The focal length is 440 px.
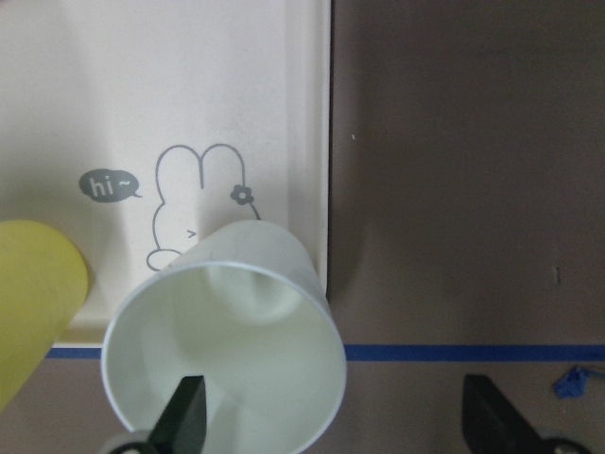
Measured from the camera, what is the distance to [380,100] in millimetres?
195

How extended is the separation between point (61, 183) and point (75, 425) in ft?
0.460

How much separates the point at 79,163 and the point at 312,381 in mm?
145

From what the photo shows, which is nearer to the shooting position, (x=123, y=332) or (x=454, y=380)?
(x=123, y=332)

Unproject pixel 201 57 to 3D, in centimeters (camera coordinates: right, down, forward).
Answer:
(-4.5, -7.4, 19.0)

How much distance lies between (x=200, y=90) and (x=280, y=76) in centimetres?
3.6

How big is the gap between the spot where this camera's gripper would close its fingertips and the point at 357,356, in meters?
0.076

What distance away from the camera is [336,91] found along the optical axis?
0.638ft

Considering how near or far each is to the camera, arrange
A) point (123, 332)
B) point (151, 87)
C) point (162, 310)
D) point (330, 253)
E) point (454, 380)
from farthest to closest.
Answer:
point (454, 380)
point (330, 253)
point (151, 87)
point (162, 310)
point (123, 332)

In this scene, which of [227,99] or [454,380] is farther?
[454,380]

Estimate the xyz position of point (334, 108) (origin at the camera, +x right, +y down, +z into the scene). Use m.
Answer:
(0.013, -0.054, 0.197)

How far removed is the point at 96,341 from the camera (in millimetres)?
224

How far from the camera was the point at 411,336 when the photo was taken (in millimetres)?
230

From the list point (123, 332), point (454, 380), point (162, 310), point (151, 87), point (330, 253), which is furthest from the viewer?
point (454, 380)

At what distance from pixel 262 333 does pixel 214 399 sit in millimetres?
46

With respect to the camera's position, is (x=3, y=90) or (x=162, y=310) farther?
(x=3, y=90)

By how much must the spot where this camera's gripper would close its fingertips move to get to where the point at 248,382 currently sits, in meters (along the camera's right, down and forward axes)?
(-0.036, 0.005, 0.019)

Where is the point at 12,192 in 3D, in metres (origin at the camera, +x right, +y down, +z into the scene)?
(-0.139, -0.017, 0.208)

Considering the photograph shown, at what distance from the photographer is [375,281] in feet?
0.725

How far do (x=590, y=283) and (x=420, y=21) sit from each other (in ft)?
0.502

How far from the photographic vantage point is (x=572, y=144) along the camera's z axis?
20.0 centimetres

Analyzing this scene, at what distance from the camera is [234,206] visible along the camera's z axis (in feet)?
0.687

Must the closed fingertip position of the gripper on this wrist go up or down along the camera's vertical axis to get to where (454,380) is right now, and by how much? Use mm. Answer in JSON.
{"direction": "down", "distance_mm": 25}

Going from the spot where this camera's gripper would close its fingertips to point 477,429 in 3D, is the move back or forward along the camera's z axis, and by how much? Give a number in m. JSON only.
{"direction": "back", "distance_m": 0.025}

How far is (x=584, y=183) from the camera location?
20.5cm

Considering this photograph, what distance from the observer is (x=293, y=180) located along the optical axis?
0.205m

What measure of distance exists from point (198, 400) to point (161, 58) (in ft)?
0.464
